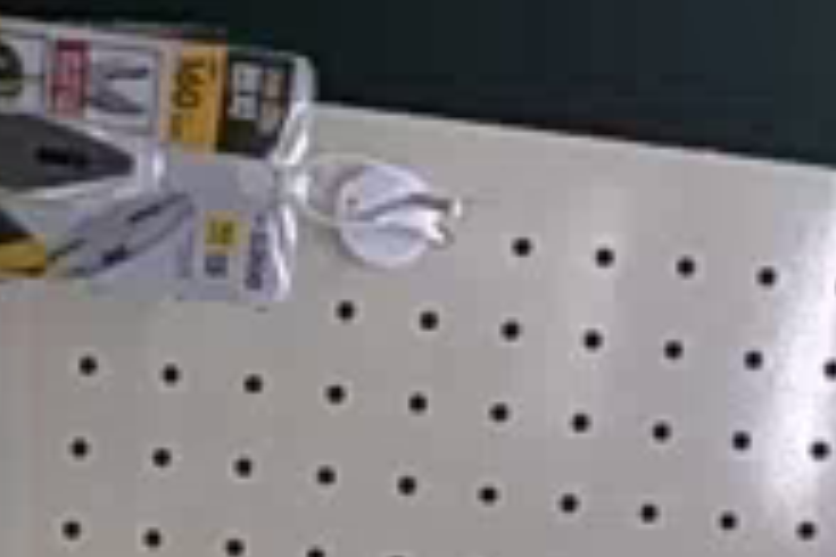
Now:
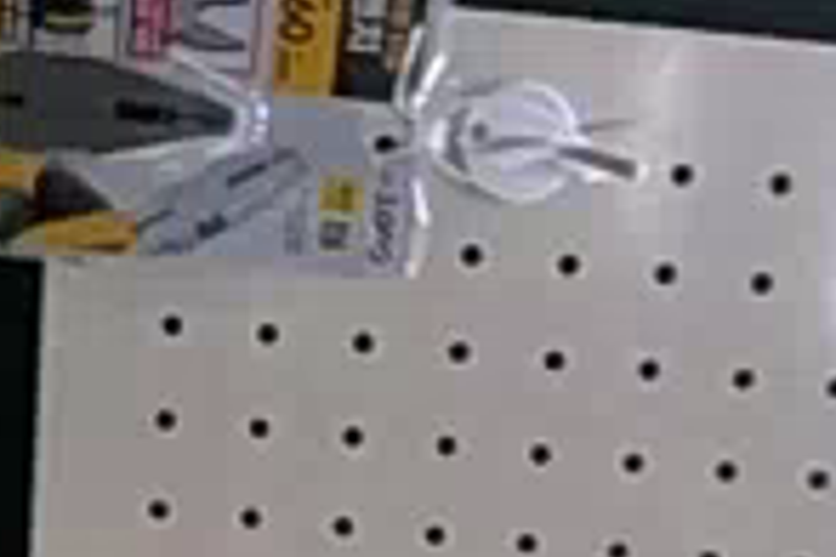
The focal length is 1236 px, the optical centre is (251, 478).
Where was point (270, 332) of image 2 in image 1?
[172, 373]
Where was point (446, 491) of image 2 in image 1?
[326, 517]
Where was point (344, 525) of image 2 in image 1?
[235, 546]
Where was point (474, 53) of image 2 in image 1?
[346, 142]
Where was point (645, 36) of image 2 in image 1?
[483, 132]
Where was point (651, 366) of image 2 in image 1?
[501, 410]
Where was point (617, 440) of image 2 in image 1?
[474, 474]
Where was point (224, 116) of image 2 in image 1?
[126, 162]
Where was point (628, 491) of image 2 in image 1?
[484, 520]
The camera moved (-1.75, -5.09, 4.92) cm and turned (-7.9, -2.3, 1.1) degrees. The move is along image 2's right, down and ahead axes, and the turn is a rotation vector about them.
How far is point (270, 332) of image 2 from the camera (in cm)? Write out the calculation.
In image 1: (172, 373)
Lens distortion: small
Without the rotation = (172, 373) rotated by (7.9, 2.3, -1.1) degrees = (217, 200)
Parallax in y = 200 - 332 = -132 px
Pixels from centre = 200 - 478 = -278 px
Depth = (focal length · move down - pixels from centre · move ahead) / parallax = (1236 · (-5.09) - (-278) · 4.92) / (-132) = (-6291.24 - (-1367.76)) / (-132) = -4923.48 / (-132) = 37.3 cm
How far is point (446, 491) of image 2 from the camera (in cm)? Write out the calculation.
In image 1: (326, 517)
Lens distortion: small
Without the rotation = (326, 517) rotated by (7.9, 2.3, -1.1) degrees = (376, 344)
Parallax in y = 344 - 491 = -147 px
Pixels from centre = 344 - 478 = -134 px
Depth = (focal length · move down - pixels from centre · move ahead) / parallax = (1236 · (-5.09) - (-134) · 4.92) / (-147) = (-6291.24 - (-659.28)) / (-147) = -5631.96 / (-147) = 38.3 cm
